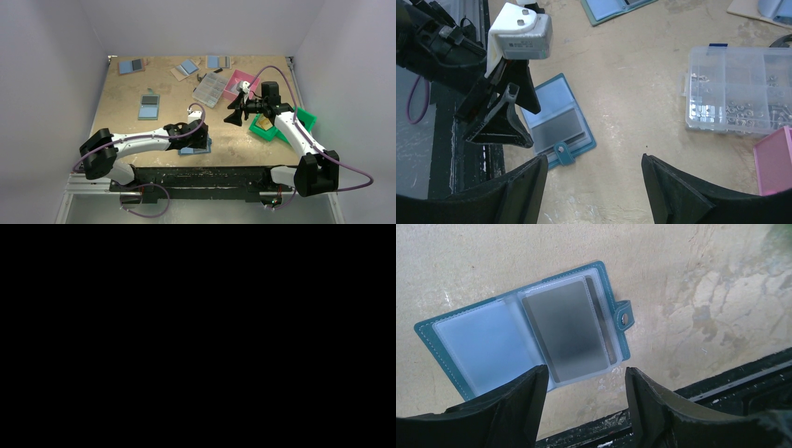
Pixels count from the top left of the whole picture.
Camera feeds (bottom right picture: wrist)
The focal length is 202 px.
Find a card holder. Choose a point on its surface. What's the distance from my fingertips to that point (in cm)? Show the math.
Where the fingertips would meet: pixel (586, 370), depth ≈ 14.8 cm
Card holder: pixel (489, 340), depth ≈ 16.5 cm
Ahead = object depth − fingertip depth = 16.5 − 14.8 = 1.7 cm
Right of the fingertips ≈ -8.1 cm
Down from the fingertips ≈ -2.1 cm
Distance = √(ahead² + right² + down²) = √(1.7² + (-8.1)² + (-2.1)²) = 8.5 cm
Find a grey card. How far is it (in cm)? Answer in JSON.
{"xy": [566, 331], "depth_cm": 18.0}
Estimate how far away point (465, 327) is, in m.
0.155
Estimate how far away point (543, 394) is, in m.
0.144
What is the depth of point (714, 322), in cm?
24.1
